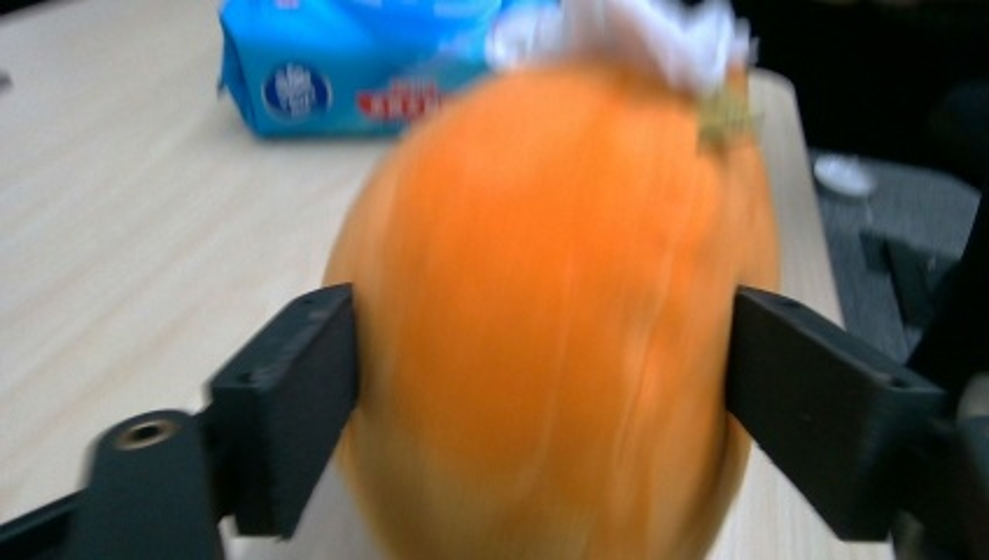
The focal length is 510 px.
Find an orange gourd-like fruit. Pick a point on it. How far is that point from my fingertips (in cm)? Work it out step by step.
Where the fingertips would meet: pixel (537, 313), depth ≈ 11.4 cm
Orange gourd-like fruit: pixel (549, 292), depth ≈ 7.6 cm
Forward = object depth - fingertip depth = 7.6 - 11.4 = -3.8 cm
Right of the fingertips ≈ -0.1 cm
Down from the fingertips ≈ -0.6 cm
Total distance = √(forward² + right² + down²) = √((-3.8)² + (-0.1)² + (-0.6)²) = 3.8 cm
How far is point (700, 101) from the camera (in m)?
0.12
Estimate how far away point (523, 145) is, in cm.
8.7
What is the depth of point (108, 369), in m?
0.18
